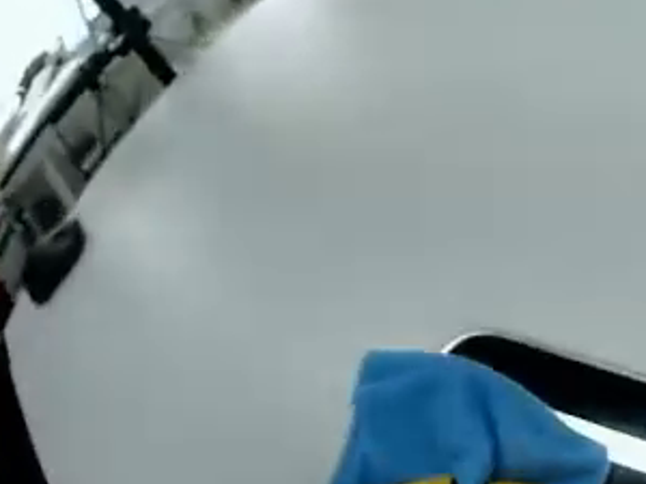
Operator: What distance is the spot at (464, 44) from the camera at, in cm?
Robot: Roughly 26.7 centimetres from the viewpoint.
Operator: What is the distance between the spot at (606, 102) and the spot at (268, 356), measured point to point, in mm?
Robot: It comes to 198 millimetres.
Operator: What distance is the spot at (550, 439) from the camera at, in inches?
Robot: Approximately 3.7 inches.
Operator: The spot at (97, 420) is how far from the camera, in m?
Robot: Estimated at 0.246 metres.
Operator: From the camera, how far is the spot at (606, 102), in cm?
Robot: Around 17.9 centimetres.
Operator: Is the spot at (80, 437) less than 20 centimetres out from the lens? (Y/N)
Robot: N.
